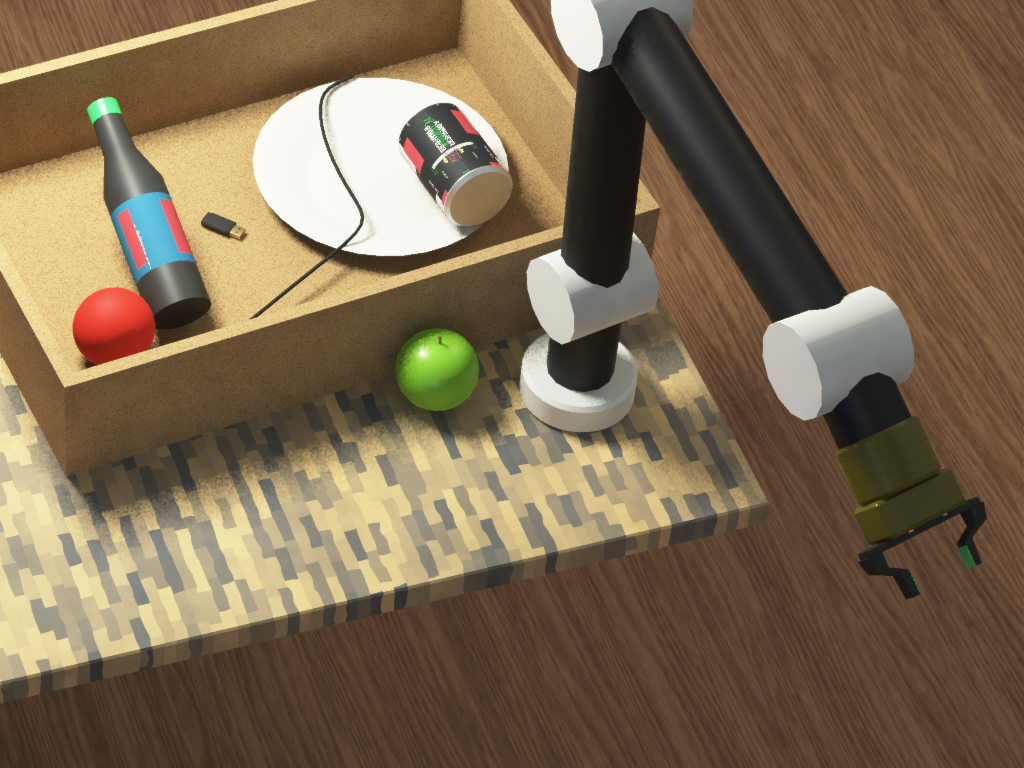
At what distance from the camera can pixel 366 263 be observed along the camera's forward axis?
3.24 m

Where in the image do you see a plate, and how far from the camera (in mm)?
[362,162], 3330 mm

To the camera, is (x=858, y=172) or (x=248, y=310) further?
(x=858, y=172)

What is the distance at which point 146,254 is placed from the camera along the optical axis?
312.9 cm

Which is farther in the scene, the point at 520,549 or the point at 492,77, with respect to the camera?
the point at 492,77

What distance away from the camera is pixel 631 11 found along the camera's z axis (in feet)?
9.12

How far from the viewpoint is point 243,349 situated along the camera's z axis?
302.1cm

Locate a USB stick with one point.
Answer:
(222,225)

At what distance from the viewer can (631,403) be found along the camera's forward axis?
3138 millimetres

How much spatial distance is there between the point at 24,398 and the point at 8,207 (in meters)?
0.25

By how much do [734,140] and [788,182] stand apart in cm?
162.1

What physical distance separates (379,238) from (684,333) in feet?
3.14

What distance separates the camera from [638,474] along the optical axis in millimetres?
3092

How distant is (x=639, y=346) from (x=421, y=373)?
0.24 meters

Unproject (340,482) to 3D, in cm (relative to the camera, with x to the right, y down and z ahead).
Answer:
(-15.6, 9.0, 305.5)

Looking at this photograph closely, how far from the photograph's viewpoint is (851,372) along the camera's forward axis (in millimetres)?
2636

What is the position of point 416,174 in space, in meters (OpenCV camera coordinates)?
(-0.093, -0.204, 3.264)

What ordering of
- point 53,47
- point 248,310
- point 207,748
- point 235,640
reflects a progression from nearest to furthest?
point 235,640
point 248,310
point 207,748
point 53,47

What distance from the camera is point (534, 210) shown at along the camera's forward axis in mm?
3310
